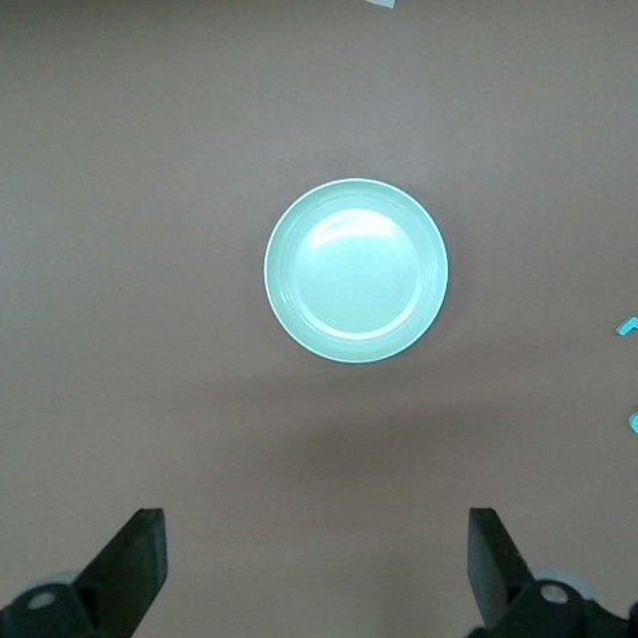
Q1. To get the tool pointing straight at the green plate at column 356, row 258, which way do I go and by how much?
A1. Shift 1.6 centimetres right and 9.9 centimetres up.

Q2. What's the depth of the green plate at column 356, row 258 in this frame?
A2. Roughly 56.8 centimetres from the viewpoint.

